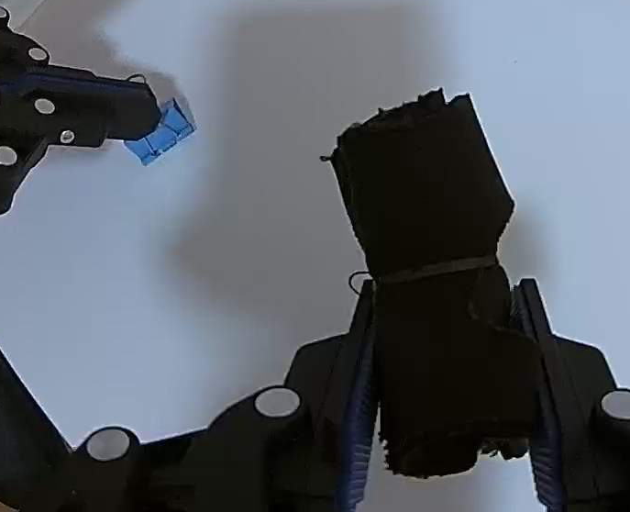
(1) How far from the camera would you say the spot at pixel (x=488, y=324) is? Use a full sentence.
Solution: Looking through the camera, the spot at pixel (x=488, y=324) is about 0.097 meters away.
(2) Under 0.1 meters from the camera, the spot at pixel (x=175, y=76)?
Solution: Nope
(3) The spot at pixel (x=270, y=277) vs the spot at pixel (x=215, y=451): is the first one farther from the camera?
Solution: Yep
